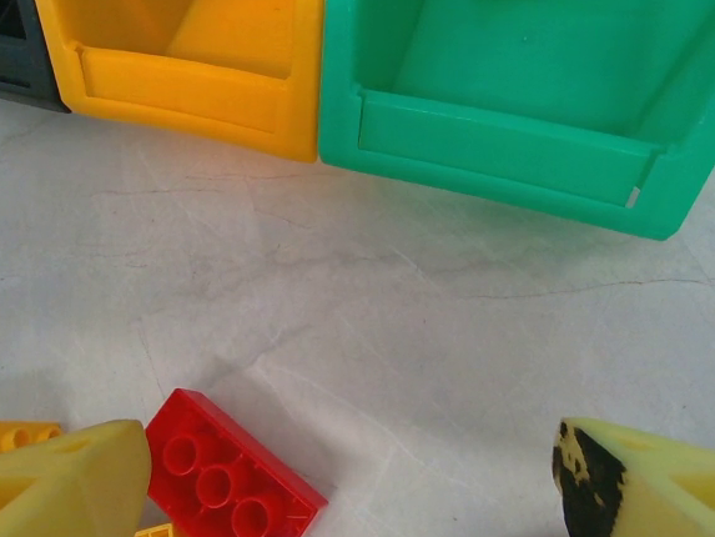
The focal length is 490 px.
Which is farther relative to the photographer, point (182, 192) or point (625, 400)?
point (182, 192)

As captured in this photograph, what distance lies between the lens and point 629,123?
19.5 centimetres

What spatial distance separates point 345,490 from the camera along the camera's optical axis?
0.172 meters

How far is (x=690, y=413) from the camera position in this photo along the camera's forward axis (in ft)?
0.535

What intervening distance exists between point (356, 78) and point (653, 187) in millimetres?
98

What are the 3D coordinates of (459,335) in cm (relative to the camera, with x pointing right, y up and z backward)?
(3.8, -2.5, -18.3)

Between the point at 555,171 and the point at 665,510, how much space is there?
0.372 feet

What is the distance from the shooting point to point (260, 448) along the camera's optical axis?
0.172 m

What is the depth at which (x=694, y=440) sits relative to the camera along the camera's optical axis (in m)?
0.161

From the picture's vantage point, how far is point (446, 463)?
170 mm

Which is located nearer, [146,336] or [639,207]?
[639,207]

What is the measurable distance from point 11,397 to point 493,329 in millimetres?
201

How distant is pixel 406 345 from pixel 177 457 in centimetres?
8.9

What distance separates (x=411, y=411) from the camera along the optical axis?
0.177 m

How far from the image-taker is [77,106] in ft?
0.675

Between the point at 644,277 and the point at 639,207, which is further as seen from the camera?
the point at 644,277

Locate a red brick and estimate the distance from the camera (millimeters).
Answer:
(233,485), 157 millimeters

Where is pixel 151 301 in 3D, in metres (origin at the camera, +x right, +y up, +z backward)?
(-0.088, -0.014, -0.207)
